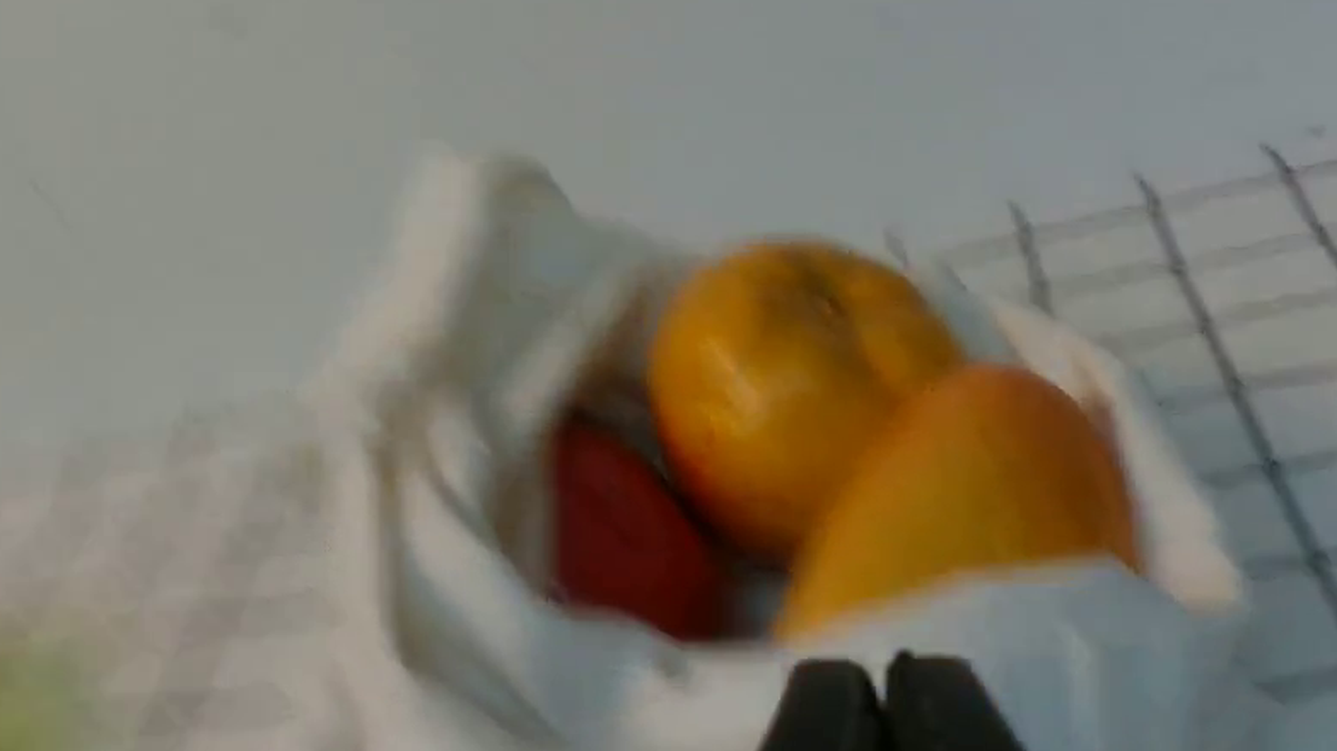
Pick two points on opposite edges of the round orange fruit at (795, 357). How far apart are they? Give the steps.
Real span ≈ 7.6 cm
Edges: (680, 491), (877, 264)
Span in the image = √((877 - 680)² + (491 - 264)²) = 301 px
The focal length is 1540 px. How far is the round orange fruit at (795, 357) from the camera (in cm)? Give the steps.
Depth = focal length · real span / span in the image = 1540 · 7.6 / 301 = 38.9 cm
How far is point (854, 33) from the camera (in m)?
0.537
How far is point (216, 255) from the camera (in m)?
0.572
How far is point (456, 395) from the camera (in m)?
0.372
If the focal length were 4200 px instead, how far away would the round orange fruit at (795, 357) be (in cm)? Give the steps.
Depth = focal length · real span / span in the image = 4200 · 7.6 / 301 = 106.0 cm
